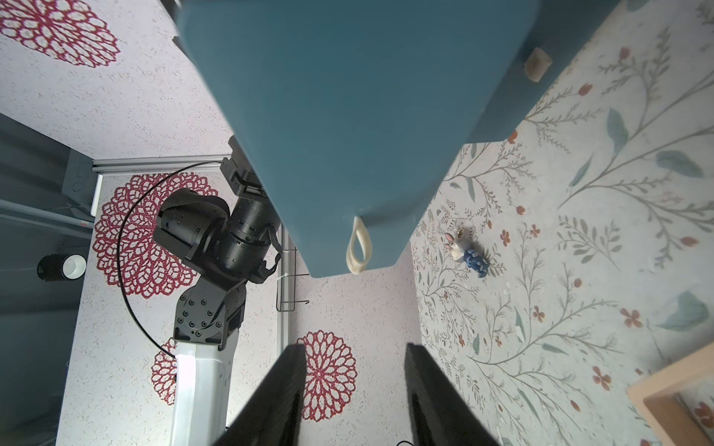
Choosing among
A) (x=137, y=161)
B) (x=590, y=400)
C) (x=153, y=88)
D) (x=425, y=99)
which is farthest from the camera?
(x=137, y=161)

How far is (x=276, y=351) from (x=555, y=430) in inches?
25.61

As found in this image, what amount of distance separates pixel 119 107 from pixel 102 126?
11.5 cm

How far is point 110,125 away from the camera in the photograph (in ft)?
2.066

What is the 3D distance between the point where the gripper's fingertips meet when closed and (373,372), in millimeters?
715

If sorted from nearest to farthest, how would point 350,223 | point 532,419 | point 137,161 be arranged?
1. point 350,223
2. point 532,419
3. point 137,161

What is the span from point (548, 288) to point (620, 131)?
13.4 centimetres

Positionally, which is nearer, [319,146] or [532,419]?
[319,146]

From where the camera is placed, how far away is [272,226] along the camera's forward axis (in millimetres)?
306

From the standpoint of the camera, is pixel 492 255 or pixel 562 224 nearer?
pixel 562 224

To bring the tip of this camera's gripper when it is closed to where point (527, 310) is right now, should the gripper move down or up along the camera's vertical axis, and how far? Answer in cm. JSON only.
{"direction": "down", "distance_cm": 4.0}

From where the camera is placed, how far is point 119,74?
1.618 ft

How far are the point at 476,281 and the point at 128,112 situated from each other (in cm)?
81.8

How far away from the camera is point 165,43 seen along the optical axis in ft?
1.449

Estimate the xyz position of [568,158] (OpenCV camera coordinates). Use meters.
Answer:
(0.177, -0.046, 0.206)

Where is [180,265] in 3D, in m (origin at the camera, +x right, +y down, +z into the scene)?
(-0.521, 0.131, 0.748)

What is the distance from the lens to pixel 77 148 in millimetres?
710

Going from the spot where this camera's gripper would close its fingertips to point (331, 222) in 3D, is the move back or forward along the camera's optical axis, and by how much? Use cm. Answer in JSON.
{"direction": "forward", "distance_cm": 2.7}

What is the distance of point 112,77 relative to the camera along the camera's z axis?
49.7 cm

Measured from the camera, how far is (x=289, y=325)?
28.34 inches

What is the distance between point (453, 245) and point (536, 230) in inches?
5.05

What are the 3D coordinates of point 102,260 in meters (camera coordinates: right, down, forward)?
(-0.749, 0.116, 0.739)

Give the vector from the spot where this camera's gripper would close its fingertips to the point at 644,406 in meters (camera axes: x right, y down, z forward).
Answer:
(0.173, 0.055, 0.054)

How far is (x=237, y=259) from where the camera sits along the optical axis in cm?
30.8

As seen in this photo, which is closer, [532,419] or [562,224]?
[562,224]

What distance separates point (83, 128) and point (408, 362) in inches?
36.40

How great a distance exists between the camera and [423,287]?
1.968 feet
